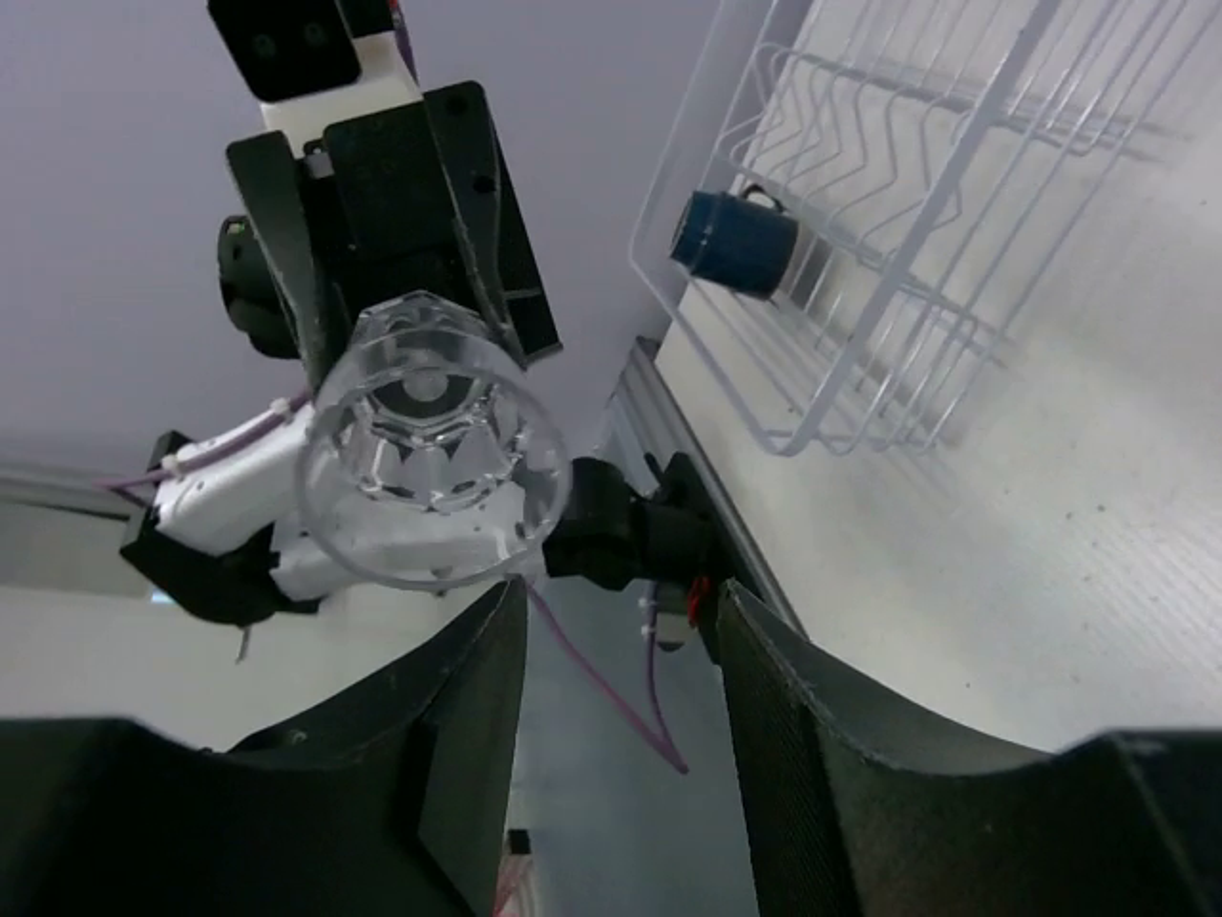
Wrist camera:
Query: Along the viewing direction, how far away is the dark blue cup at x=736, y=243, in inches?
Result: 21.0
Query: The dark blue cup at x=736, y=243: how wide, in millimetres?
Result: 83
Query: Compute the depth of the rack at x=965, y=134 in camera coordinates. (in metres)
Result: 0.289
